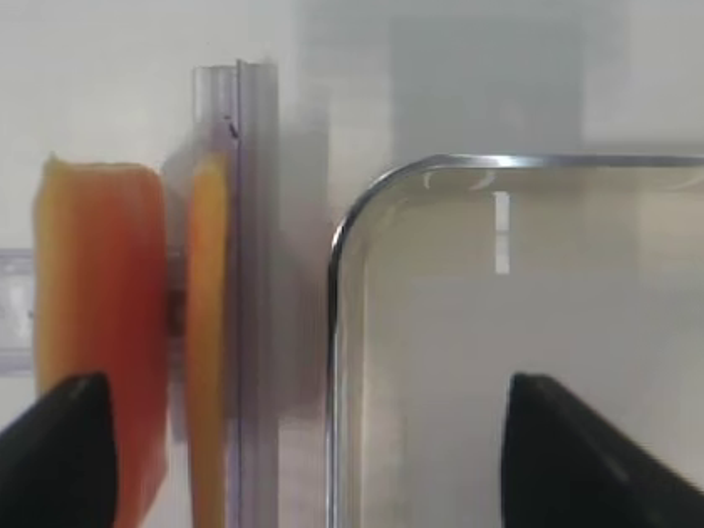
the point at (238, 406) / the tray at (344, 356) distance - 1.3 in.
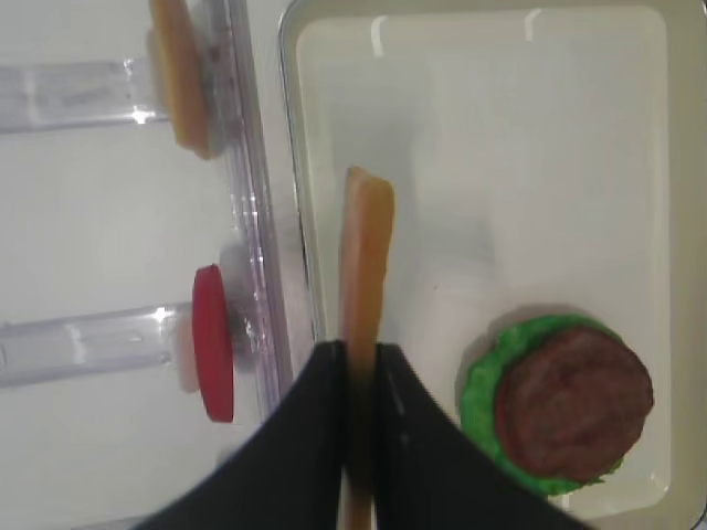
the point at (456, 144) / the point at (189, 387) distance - 8.0 in.
